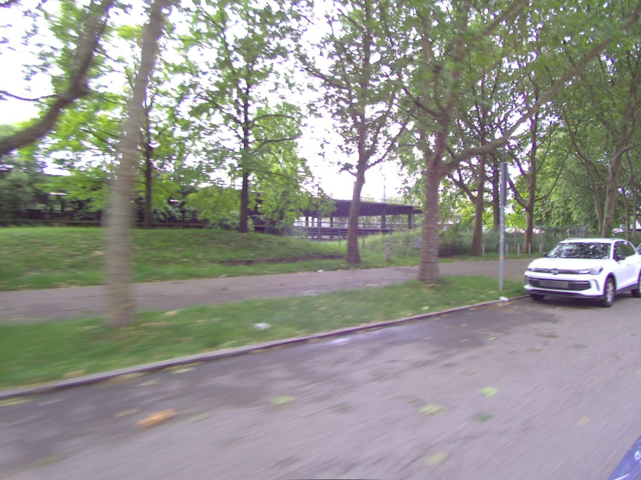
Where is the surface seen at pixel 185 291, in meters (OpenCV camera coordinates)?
(-3.38, 1.23, 10.13)

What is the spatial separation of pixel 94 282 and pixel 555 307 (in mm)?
11626

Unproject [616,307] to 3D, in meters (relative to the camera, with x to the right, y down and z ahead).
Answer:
(6.74, 1.48, 8.81)

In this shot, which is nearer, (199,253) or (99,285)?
(99,285)

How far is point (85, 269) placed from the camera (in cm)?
1298

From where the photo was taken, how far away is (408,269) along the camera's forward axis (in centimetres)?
1630

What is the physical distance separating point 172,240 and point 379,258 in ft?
30.9

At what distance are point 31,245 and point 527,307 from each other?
15830 mm

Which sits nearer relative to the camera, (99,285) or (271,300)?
(271,300)

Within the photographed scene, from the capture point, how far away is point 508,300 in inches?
393

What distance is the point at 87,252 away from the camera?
1440 centimetres

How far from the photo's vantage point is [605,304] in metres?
9.10

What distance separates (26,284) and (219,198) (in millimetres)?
15812

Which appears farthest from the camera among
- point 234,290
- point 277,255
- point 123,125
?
point 277,255

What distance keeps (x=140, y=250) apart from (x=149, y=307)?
8.80m

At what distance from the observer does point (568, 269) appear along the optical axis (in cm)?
926

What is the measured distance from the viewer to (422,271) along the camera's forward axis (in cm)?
1138

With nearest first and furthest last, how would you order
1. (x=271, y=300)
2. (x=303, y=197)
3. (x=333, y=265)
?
1. (x=271, y=300)
2. (x=333, y=265)
3. (x=303, y=197)

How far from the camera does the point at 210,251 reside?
657 inches

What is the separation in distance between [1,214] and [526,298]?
27.5 metres

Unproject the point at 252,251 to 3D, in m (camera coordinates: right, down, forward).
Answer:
(-3.01, 0.51, 17.80)

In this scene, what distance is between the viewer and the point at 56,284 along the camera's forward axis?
1035 centimetres

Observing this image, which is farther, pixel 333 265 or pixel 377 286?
pixel 333 265
